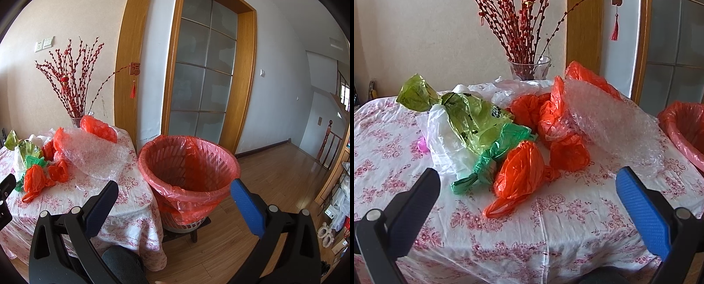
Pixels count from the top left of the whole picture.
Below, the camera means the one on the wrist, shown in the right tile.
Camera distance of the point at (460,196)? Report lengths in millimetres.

Roughly 240 millimetres.

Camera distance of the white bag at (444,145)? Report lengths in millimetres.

293 millimetres from the camera.

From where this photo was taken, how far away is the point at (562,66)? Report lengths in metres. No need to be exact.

I'd estimate 0.90 metres.

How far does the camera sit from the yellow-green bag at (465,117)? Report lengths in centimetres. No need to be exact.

Close to 31 centimetres.

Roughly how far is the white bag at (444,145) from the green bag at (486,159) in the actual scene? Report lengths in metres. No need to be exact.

Roughly 0.09 metres.

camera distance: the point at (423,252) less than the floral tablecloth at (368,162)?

Yes.

